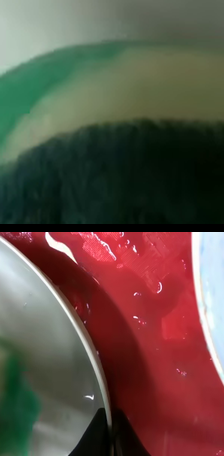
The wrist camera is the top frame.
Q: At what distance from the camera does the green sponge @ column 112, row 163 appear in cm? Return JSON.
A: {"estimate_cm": 8.4}
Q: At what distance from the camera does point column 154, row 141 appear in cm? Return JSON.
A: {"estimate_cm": 8.4}
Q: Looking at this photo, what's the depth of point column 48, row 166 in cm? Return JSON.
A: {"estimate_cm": 8.6}
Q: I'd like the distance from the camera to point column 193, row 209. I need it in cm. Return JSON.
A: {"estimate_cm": 8.4}
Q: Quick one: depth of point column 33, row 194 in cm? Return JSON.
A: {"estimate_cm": 8.7}
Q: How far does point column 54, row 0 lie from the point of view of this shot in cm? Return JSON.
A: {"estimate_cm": 9.6}
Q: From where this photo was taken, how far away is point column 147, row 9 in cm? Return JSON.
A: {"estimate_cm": 9.5}
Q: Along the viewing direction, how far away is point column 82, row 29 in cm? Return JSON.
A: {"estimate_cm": 9.8}
